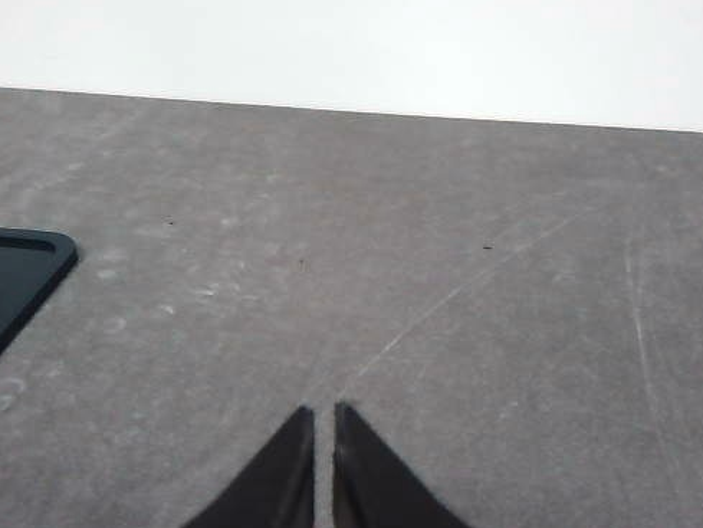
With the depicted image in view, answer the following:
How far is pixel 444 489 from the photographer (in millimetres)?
275

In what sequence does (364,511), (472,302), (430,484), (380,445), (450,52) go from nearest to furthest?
(364,511), (380,445), (430,484), (472,302), (450,52)

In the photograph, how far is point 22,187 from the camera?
19.77 inches

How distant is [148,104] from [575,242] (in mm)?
469

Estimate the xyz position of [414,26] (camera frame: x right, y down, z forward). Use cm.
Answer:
(6.4, -24.1, 66.7)

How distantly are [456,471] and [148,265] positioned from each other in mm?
237

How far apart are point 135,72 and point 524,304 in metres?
0.513

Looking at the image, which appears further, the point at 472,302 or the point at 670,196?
the point at 670,196

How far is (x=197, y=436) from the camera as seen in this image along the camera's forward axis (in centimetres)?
29.2

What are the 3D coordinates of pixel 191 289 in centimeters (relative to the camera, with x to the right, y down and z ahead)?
(-9.8, 1.6, 39.4)

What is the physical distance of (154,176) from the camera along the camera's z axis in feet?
1.758

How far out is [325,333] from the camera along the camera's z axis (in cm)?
36.5

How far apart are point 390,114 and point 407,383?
1.455ft

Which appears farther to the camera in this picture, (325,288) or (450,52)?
(450,52)

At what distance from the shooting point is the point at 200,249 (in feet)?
1.435

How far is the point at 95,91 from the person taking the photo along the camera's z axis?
0.719m

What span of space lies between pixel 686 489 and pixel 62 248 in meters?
0.368

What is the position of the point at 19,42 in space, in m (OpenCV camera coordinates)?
(-0.360, -0.240, 0.696)

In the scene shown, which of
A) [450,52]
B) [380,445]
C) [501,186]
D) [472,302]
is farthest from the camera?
[450,52]

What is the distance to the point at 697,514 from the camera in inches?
10.78

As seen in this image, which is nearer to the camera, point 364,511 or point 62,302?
point 364,511

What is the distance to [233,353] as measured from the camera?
0.344m

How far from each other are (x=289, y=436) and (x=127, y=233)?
0.374 meters
